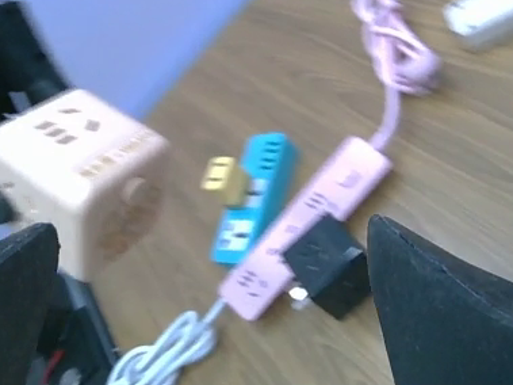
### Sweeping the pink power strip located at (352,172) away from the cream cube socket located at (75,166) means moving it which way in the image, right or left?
right

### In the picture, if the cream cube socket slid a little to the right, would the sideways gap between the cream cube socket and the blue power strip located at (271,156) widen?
no

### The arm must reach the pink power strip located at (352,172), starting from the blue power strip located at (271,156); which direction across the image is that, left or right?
right

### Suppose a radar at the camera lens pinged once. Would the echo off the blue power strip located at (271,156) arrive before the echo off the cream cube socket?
no

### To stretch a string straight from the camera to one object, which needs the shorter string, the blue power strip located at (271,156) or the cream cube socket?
the cream cube socket

